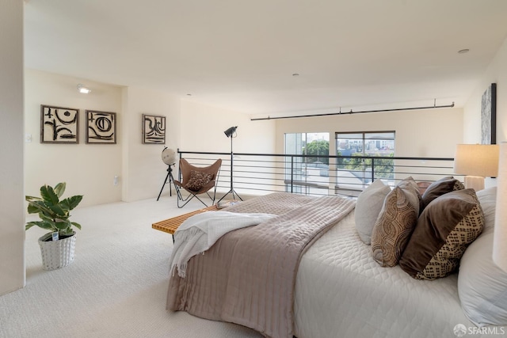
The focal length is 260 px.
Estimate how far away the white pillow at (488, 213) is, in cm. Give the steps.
Endpoints: (485, 188), (492, 231)
Real size ≈ 19.4 cm
Size in the image = √((492 − 485)² + (231 − 188)²) = 44 px
Distance = focal length × real size / size in the image = 260 × 19.4 / 44 = 114.6 cm
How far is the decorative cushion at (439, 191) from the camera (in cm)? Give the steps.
Endpoints: (420, 208), (463, 184)
Real size ≈ 28.3 cm
Size in the image = √((463 − 420)² + (208 − 184)²) = 49 px
Distance = focal length × real size / size in the image = 260 × 28.3 / 49 = 150.2 cm
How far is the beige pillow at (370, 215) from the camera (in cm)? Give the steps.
Endpoints: (380, 180), (359, 237)
Real size ≈ 34.3 cm
Size in the image = √((380 − 359)² + (237 − 180)²) = 61 px
Distance = focal length × real size / size in the image = 260 × 34.3 / 61 = 146.2 cm
